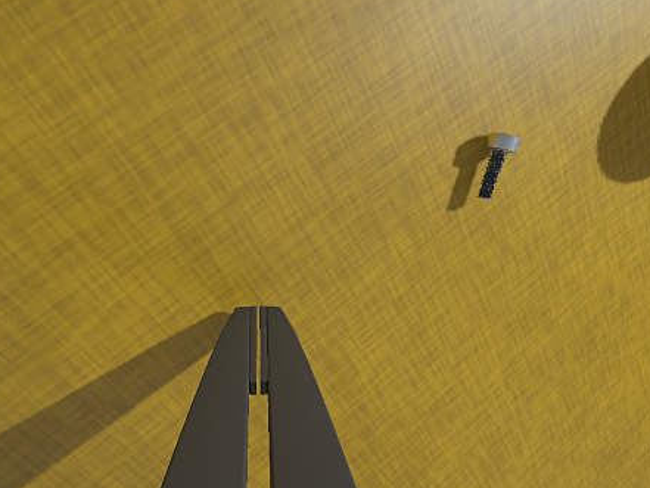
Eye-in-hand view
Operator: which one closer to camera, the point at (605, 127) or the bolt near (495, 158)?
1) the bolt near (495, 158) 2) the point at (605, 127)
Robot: 1
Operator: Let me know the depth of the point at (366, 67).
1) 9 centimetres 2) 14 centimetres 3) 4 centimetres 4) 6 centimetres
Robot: 2
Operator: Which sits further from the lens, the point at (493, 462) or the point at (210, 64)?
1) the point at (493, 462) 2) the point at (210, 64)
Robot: 1
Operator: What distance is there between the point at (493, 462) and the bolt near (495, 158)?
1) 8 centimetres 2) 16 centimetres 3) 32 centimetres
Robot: 2
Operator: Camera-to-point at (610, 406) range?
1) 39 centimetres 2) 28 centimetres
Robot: 2
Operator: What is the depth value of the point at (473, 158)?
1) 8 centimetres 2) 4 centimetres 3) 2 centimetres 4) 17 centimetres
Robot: 4
